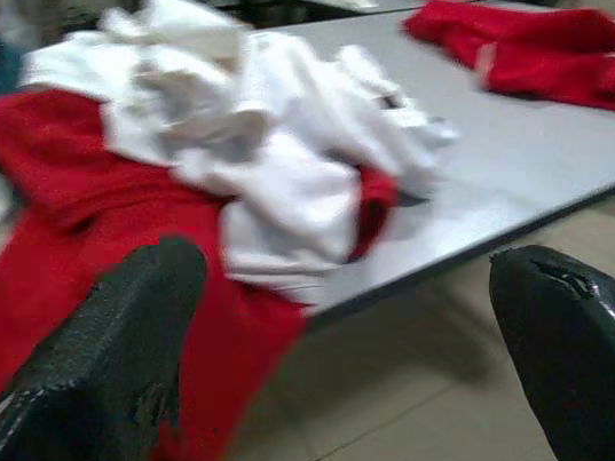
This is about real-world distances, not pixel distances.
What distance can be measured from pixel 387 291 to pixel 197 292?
20.2 centimetres

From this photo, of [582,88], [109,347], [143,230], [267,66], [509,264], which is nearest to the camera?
[109,347]

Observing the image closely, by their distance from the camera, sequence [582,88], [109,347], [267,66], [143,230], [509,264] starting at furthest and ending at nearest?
[582,88] > [267,66] > [143,230] > [509,264] > [109,347]

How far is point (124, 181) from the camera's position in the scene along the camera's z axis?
252 mm

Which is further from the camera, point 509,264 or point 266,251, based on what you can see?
point 266,251

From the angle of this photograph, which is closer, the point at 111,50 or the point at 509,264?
the point at 509,264

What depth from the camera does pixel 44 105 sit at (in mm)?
279

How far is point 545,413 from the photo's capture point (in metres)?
0.079

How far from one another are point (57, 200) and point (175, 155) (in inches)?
2.57

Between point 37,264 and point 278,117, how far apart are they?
157 mm

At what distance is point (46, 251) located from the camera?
0.238 meters

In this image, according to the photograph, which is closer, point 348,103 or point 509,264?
point 509,264

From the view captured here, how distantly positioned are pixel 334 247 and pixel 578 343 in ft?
0.627

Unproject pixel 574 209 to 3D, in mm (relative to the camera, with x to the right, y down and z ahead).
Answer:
(212, -16, 364)

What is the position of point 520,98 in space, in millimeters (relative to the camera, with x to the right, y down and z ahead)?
(253, -156, 544)

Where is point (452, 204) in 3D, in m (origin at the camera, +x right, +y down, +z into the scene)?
(0.113, -0.020, 0.356)

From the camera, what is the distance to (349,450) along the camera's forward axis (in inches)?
35.91

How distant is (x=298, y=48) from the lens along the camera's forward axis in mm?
362

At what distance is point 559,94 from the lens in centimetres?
52.9

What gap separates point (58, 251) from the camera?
0.237 metres

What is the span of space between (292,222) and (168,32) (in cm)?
16.8

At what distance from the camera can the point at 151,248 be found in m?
0.087

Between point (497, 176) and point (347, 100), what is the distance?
0.501 feet
